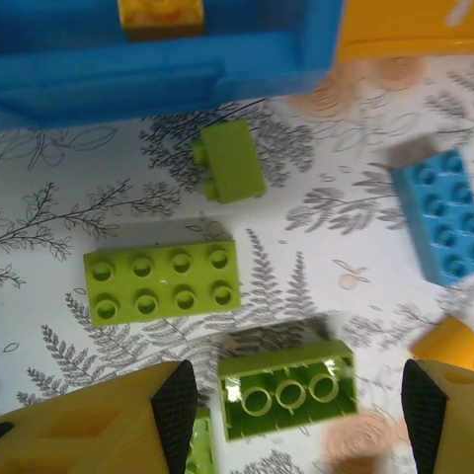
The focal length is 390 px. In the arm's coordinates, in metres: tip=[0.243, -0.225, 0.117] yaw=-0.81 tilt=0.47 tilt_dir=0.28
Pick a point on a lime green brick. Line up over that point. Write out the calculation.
Lime green brick: at (225, 147)
Going straight down, the gripper lands at: (252, 299)
Error right in the picture ≈ -0.013 m
Error up in the picture ≈ 0.069 m
Picture right, in the arm's axes = (cos(yaw), sin(yaw)) = (cos(-0.81), sin(-0.81)) = (0.689, -0.724)
Picture up, in the arm's axes = (-sin(yaw), cos(yaw)) = (0.724, 0.689)
Move = error right × picture right + error up × picture up = -0.013 × (0.689, -0.724) + 0.069 × (0.724, 0.689) = (0.041, 0.057) m
Target = tip + move = (0.243, -0.225) + (0.041, 0.057) = (0.284, -0.168) m
Distance to move = √(0.041² + 0.057²) = 0.070 m
Lined up already (within 0.02 m)? 0.070 ≥ 0.02, so no
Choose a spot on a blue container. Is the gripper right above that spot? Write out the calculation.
Blue container: at (56, 63)
Going straight down, the gripper lands at: (252, 299)
Error right in the picture ≈ -0.066 m
Error up in the picture ≈ 0.089 m
Picture right, in the arm's axes = (cos(yaw), sin(yaw)) = (cos(-0.81), sin(-0.81)) = (0.689, -0.724)
Picture up, in the arm's axes = (-sin(yaw), cos(yaw)) = (0.724, 0.689)
Move = error right × picture right + error up × picture up = -0.066 × (0.689, -0.724) + 0.089 × (0.724, 0.689) = (0.019, 0.109) m
Target = tip + move = (0.243, -0.225) + (0.019, 0.109) = (0.262, -0.116) m
Distance to move = √(0.019² + 0.109²) = 0.111 m
Lined up (within 0.02 m)? 0.111 ≥ 0.02, so no
